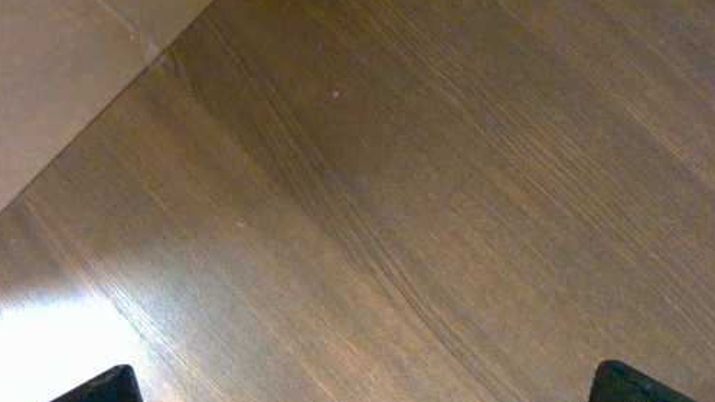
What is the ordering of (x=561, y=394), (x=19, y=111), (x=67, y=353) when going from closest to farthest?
1. (x=561, y=394)
2. (x=19, y=111)
3. (x=67, y=353)

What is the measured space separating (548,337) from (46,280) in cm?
49.2

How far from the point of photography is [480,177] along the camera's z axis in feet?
1.427

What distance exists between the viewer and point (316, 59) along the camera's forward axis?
0.475m

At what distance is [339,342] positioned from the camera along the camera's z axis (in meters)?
0.428

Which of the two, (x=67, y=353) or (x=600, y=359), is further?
(x=67, y=353)

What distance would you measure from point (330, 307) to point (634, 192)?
0.297m

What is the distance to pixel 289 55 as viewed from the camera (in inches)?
18.87

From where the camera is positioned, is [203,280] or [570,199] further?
[203,280]

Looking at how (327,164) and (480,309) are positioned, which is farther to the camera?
(327,164)

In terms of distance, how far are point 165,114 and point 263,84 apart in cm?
10.6

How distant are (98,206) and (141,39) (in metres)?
0.172

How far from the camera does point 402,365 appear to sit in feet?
1.369

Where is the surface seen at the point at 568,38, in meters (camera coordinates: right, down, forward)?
(0.202, -0.155, 0.445)

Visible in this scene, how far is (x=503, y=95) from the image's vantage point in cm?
44.5

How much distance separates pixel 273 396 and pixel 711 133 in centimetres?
46.9

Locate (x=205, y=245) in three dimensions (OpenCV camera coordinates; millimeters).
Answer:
(-148, 44, 460)

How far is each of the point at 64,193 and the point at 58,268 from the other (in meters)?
0.077

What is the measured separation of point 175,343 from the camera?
44.9 cm

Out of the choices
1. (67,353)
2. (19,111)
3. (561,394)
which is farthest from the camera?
(67,353)

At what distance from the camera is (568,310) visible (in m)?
0.406

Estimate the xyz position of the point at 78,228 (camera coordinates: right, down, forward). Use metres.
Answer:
(-0.283, 0.028, 0.481)

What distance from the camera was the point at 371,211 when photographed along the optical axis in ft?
1.456
